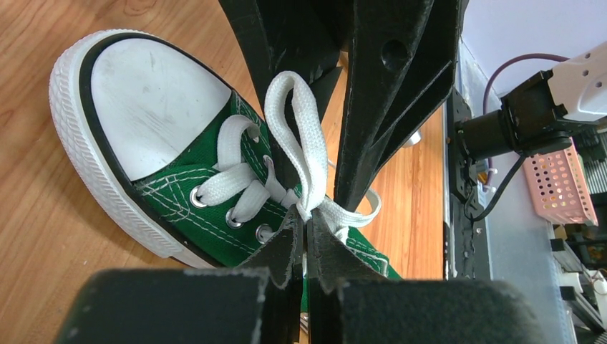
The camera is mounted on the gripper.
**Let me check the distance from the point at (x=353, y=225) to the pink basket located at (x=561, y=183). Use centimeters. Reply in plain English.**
About 76.7 cm apart.

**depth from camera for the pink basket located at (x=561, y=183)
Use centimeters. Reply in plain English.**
Maybe 68.5 cm.

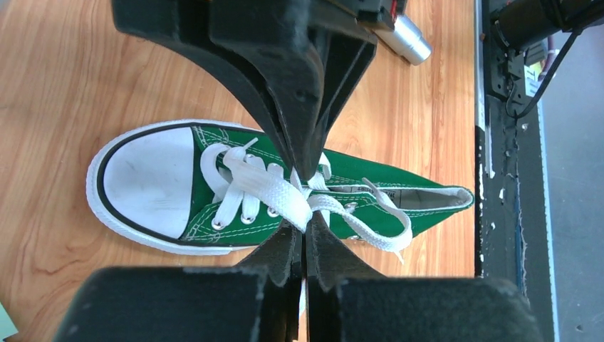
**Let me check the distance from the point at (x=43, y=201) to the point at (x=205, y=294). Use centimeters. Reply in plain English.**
About 22.0 cm apart.

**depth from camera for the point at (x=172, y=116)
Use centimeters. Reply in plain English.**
Maybe 23.0 cm.

